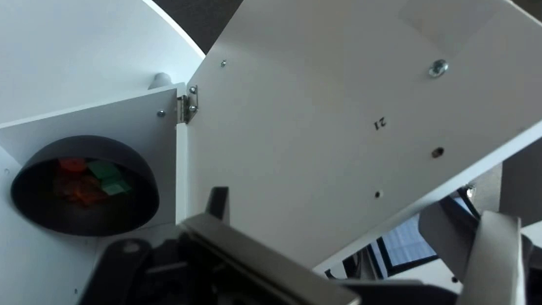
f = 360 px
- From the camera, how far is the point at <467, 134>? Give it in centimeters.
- 13.6 cm.
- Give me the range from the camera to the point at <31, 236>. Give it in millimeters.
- 469 mm.
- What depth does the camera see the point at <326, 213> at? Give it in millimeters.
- 181 mm.
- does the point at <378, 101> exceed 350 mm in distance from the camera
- Nope.
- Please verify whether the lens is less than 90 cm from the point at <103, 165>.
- Yep.
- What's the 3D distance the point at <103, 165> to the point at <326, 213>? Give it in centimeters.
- 38.2 cm.
